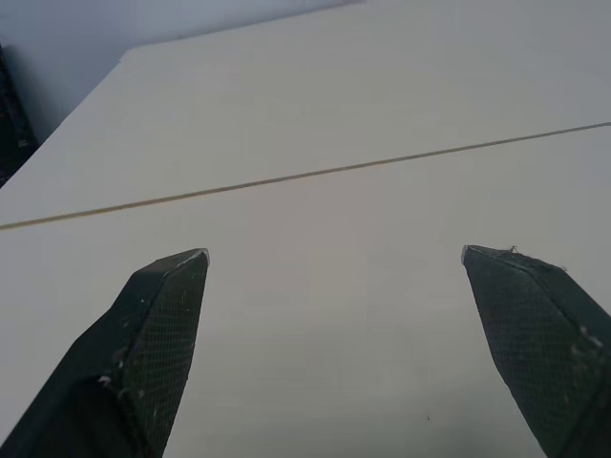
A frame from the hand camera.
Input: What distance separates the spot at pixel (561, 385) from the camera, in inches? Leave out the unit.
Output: 2.5
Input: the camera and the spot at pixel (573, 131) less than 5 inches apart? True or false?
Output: False
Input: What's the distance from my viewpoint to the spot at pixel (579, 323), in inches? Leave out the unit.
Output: 2.4
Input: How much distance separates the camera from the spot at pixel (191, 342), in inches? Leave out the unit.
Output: 3.3
